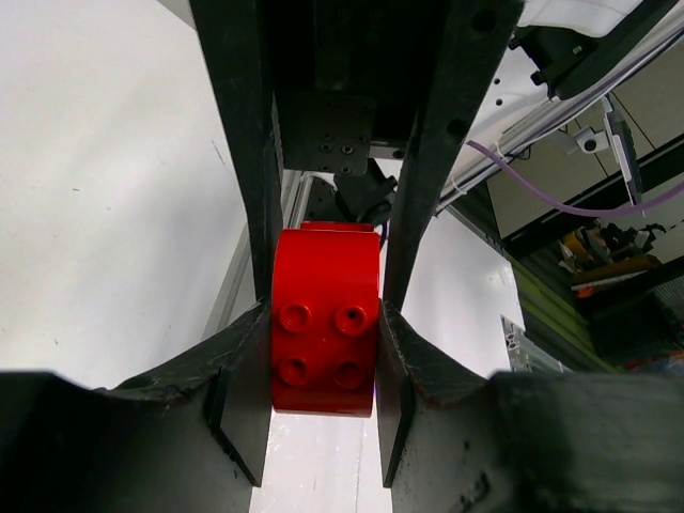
Q: distance from camera to pixel [118, 263] (centimetres)? Roughly is fine.
A: around 40 centimetres
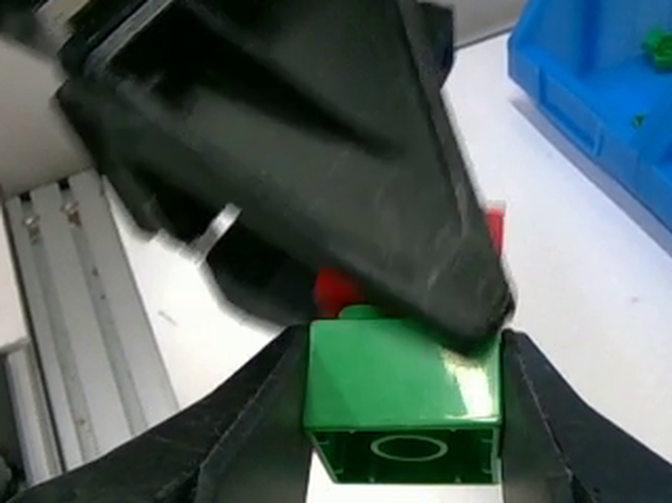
Q: distance from camera to pixel [386, 327] (centimetres)? Roughly is fine.
A: around 14 centimetres
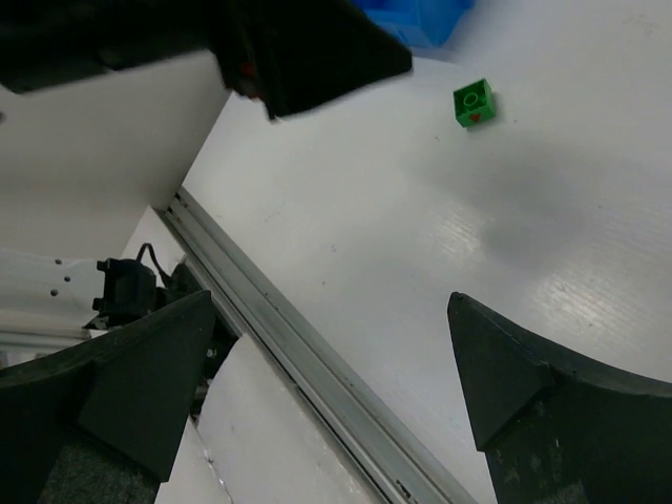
Q: distance from camera to pixel [630, 298] (centimetres)? Roughly is fine.
A: around 28 centimetres
